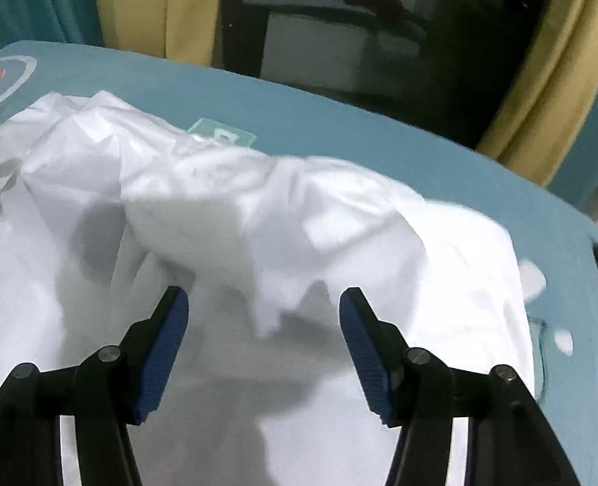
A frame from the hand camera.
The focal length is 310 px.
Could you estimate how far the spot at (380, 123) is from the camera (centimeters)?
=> 34.2
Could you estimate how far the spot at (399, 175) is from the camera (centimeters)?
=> 27.9
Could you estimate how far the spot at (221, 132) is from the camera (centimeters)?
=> 26.7
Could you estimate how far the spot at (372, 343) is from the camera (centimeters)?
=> 8.9
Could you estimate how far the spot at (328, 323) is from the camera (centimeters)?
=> 15.8
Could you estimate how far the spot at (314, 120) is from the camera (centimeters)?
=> 31.1
